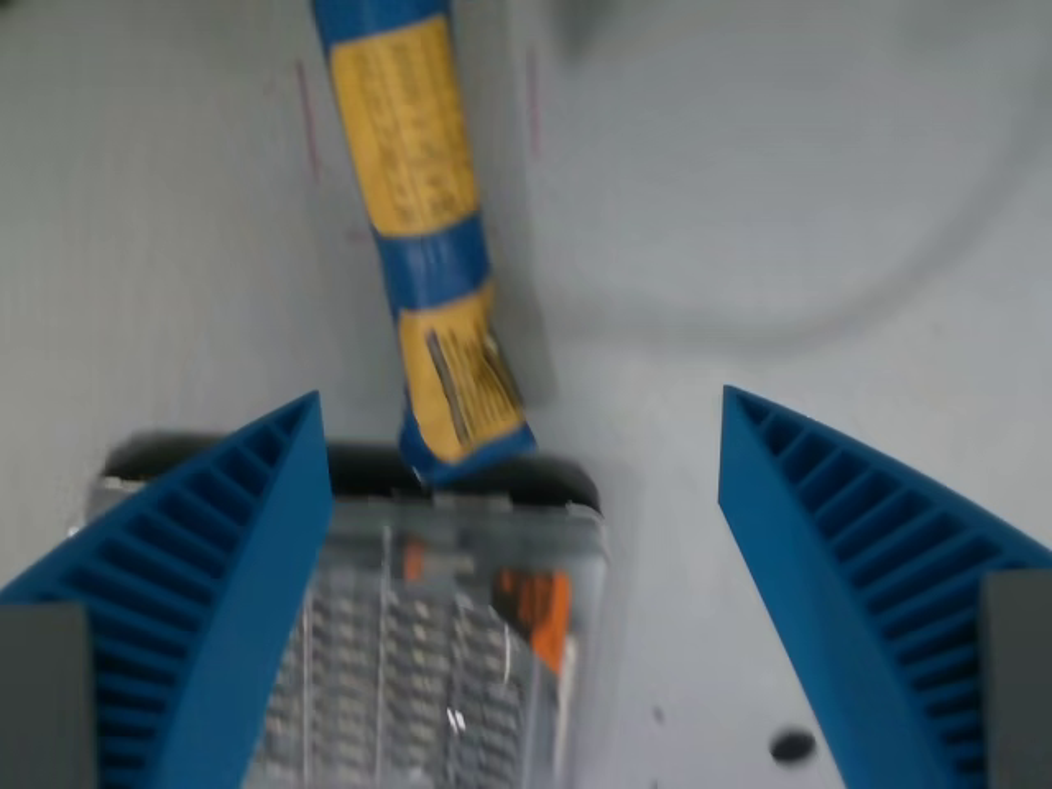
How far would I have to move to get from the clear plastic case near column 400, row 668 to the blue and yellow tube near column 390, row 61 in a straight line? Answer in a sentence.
Measured in 3D, the distance from the clear plastic case near column 400, row 668 to the blue and yellow tube near column 390, row 61 is 199 mm.

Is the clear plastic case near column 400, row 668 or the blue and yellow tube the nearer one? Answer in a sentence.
Between the blue and yellow tube and the clear plastic case near column 400, row 668, the nearer to the camera turns out to be the blue and yellow tube.

